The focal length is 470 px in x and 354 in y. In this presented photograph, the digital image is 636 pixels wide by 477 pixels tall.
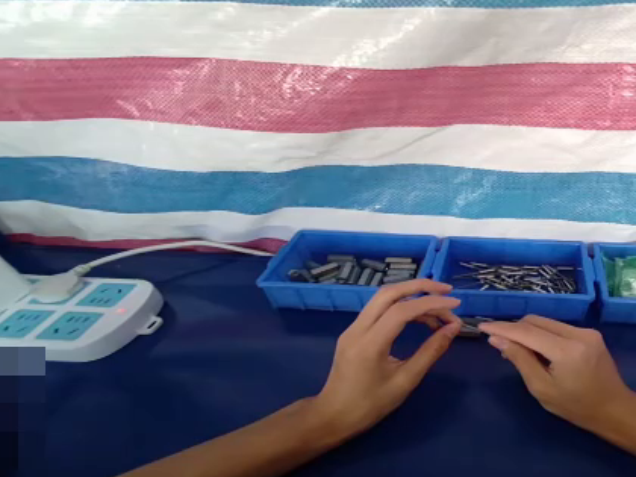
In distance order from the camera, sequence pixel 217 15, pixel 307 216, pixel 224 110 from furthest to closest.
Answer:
pixel 307 216, pixel 224 110, pixel 217 15

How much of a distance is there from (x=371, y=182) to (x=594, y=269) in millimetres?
239

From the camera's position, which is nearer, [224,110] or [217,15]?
[217,15]

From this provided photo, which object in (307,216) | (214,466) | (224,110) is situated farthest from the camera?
(307,216)

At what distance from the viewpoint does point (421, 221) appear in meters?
0.482

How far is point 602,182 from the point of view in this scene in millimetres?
371

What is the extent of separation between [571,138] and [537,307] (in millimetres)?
202

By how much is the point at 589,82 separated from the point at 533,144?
83 millimetres

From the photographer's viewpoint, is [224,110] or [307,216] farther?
[307,216]

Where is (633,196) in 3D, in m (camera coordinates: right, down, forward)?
(0.277, -0.045, 0.369)

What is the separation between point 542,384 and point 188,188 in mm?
394

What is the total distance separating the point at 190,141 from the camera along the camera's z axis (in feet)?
1.523

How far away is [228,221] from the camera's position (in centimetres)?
56.7

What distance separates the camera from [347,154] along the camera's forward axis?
0.436 metres

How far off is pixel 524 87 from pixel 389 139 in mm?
131

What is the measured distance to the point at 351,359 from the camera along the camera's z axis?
13.49 inches

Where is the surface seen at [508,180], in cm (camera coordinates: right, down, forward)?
(16.4, -6.7, 40.5)

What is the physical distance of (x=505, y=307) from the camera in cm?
41.4

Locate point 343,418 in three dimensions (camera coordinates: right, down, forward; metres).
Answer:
(0.021, 0.155, 0.351)

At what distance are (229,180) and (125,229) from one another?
175 millimetres

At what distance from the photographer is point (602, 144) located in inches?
13.34

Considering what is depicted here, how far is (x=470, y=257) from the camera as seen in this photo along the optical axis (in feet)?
1.596
